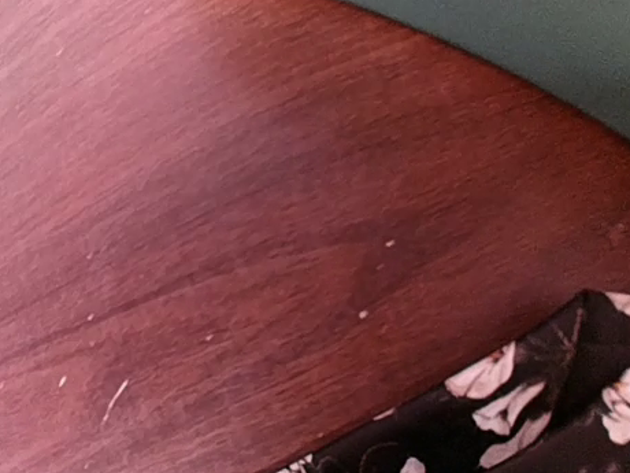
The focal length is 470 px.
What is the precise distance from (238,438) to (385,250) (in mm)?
55

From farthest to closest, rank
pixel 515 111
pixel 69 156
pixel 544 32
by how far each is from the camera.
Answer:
pixel 69 156 > pixel 515 111 > pixel 544 32

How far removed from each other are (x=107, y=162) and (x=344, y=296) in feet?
0.252

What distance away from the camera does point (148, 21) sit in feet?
0.430

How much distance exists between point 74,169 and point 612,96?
5.56 inches

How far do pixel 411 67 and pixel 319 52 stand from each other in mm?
24

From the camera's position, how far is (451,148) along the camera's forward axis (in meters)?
0.104

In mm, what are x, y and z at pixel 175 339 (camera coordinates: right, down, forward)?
(-34, 25, 108)

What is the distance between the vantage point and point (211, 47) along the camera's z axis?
123 millimetres

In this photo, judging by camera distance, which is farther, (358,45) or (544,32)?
(358,45)

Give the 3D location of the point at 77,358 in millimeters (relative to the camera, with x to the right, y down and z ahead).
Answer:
(-65, 32, 113)

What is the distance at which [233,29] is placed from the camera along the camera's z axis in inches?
4.85

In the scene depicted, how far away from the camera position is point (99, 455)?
4.17 inches

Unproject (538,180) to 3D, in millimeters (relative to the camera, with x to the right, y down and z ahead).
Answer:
(51, -13, 98)

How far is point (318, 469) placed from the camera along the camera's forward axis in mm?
91

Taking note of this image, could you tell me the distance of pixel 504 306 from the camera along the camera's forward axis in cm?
9.5

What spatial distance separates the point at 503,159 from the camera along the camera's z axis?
10.1cm

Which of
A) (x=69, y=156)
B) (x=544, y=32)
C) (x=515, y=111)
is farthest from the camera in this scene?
(x=69, y=156)

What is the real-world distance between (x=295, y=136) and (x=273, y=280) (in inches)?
1.39

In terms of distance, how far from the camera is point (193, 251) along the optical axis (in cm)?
11.1

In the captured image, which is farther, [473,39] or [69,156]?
[69,156]

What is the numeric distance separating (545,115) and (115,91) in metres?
0.119

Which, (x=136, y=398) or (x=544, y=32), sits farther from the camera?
(x=136, y=398)
